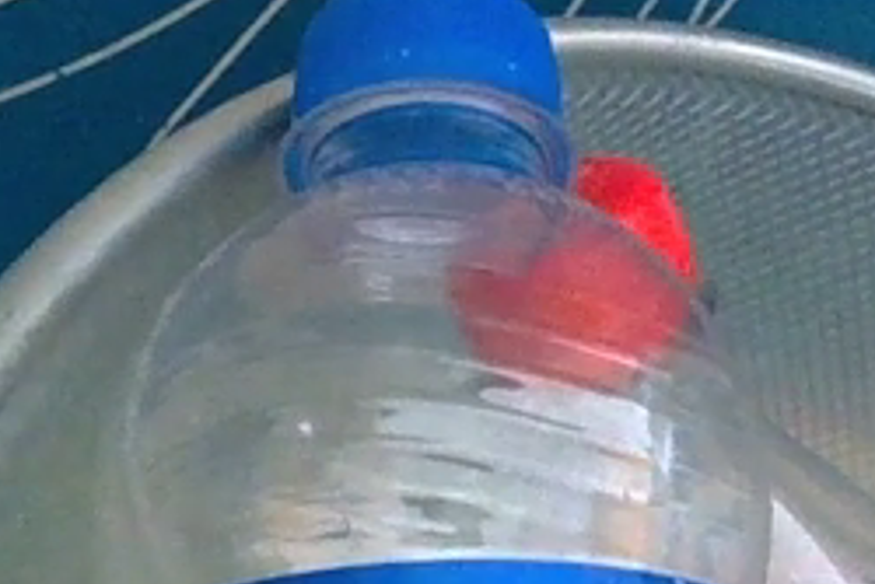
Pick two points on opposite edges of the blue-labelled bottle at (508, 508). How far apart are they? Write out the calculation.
Real size: about 5.7 cm
Endpoints: (110, 504), (768, 512)
Apparent size = sqrt((768 - 110)^2 + (512 - 504)^2) = 658 px
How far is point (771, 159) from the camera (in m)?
0.226
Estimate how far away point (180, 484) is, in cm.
11.3
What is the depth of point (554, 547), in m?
0.104
